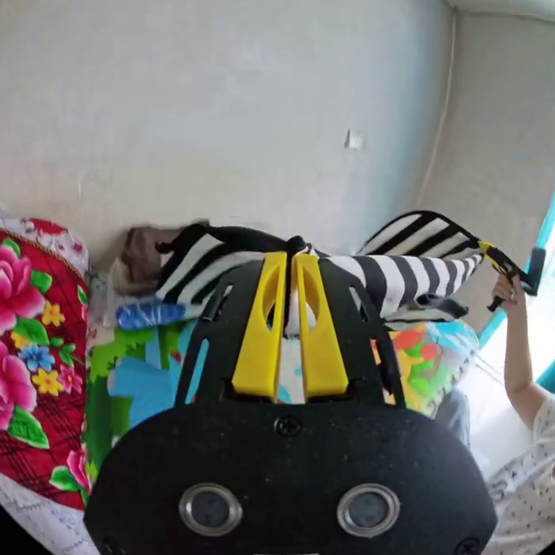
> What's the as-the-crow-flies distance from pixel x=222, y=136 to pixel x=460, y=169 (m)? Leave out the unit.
1.792
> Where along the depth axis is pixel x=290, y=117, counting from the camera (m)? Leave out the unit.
0.800
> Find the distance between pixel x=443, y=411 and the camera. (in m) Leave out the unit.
0.545
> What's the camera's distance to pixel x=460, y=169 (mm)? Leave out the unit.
1256
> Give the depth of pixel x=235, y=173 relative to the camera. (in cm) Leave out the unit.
87.0
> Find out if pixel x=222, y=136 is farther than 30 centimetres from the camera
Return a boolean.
True
